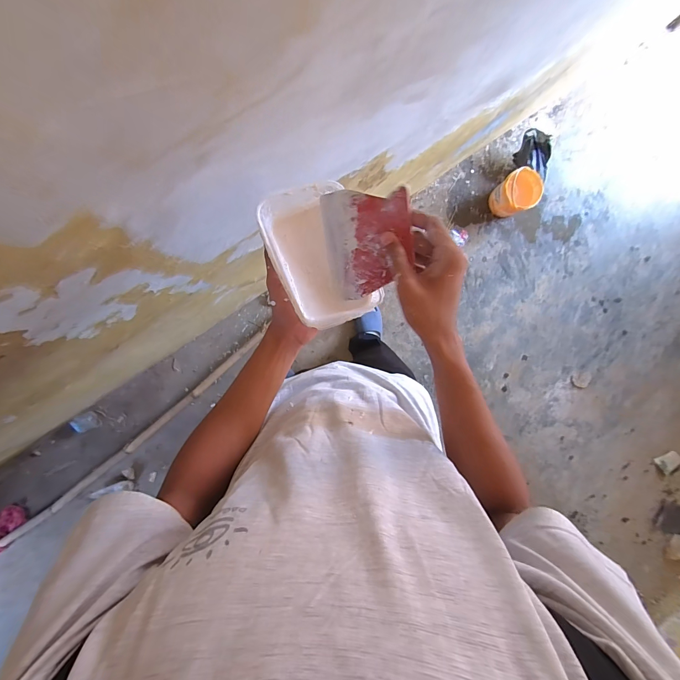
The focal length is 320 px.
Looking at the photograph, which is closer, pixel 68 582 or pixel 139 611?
pixel 139 611

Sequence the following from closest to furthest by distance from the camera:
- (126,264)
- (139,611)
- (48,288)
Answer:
(139,611)
(48,288)
(126,264)

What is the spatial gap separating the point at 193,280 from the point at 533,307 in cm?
150.1

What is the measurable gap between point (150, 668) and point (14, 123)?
1.129 feet

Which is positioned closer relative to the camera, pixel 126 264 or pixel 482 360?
pixel 126 264

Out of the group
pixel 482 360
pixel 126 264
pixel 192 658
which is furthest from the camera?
pixel 482 360

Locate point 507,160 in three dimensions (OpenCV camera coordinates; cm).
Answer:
(74.3, -79.9, 144.2)

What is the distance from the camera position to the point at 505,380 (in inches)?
62.44

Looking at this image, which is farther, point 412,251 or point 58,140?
point 412,251

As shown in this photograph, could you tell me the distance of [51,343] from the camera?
0.57m

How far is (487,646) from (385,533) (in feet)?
0.26

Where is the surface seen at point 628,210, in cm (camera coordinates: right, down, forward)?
(131.4, -58.7, 147.7)

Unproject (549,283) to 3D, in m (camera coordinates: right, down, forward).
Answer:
(0.993, -0.269, 1.541)

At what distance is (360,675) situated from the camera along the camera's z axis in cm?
15.0

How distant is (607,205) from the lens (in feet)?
4.85

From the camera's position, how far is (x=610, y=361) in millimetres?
1611

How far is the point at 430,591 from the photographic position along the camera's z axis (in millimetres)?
195

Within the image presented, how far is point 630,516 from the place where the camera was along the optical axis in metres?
1.70

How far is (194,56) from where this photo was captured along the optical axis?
0.25 m

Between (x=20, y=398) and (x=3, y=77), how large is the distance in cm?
79.6

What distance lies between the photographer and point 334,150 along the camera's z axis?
56.4 cm

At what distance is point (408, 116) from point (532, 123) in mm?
1200

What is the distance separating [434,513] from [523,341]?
153.3 cm
